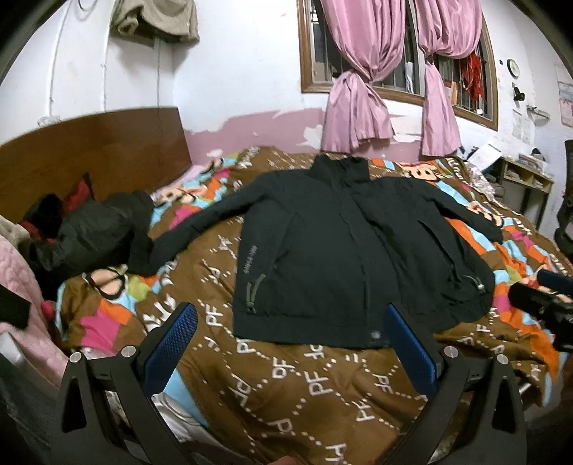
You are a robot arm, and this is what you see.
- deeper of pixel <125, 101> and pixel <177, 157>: pixel <177, 157>
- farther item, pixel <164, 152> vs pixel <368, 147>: pixel <368, 147>
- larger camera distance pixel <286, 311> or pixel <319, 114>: pixel <319, 114>
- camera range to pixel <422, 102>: 112.7 cm
